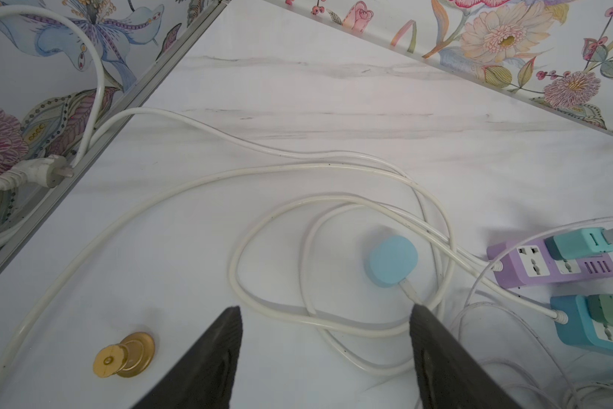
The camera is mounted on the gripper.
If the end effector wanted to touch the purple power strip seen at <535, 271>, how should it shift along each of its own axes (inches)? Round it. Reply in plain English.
In the end effector's frame, the offset from the fingertips to the purple power strip seen at <535, 271> is 10in to the right, 5in down and 6in forward.
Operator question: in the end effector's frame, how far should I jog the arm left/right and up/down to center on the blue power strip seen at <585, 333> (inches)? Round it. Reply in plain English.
In gripper coordinates, pointing the fingers straight at the blue power strip seen at <585, 333> calls for a shift of 11in to the right and 7in down.
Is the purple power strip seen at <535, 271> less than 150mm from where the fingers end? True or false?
false
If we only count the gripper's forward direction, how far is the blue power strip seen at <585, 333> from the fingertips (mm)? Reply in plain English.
For the fingertips to be even with the blue power strip seen at <585, 333>, the arm must advance 109mm.
